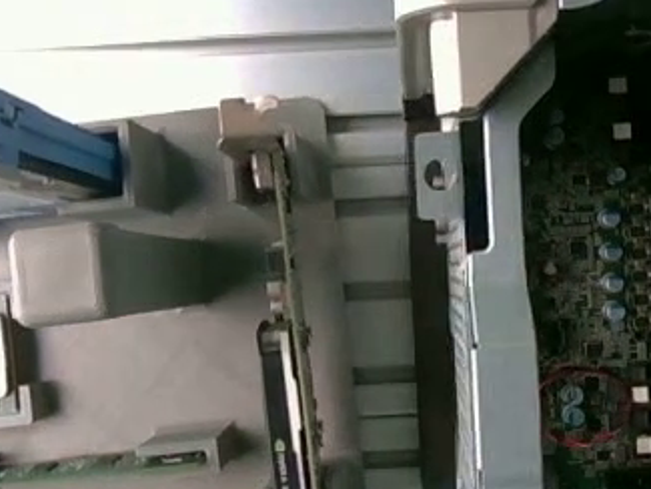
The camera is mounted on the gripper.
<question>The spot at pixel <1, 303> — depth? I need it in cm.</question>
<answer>37.4 cm from the camera.</answer>
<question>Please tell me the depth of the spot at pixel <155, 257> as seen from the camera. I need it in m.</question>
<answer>That's 0.296 m.</answer>
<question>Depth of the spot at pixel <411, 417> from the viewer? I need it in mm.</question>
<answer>370 mm.</answer>
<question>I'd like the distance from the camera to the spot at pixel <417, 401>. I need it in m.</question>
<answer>0.361 m.</answer>
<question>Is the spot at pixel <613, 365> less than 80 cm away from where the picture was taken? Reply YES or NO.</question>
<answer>YES</answer>
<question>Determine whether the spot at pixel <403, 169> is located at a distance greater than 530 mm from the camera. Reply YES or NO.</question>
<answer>NO</answer>
